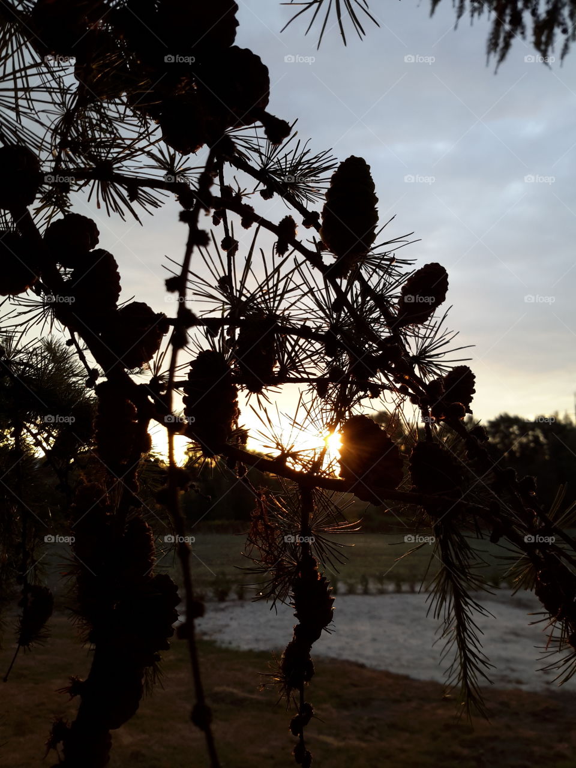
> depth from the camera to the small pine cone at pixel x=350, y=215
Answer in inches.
Depth: 8.4 inches.
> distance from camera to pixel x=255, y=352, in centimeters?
Pixel x=255, y=352 sits about 21.0 centimeters away.
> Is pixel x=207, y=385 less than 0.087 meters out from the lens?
No.
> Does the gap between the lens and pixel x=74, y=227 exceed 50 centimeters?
No.
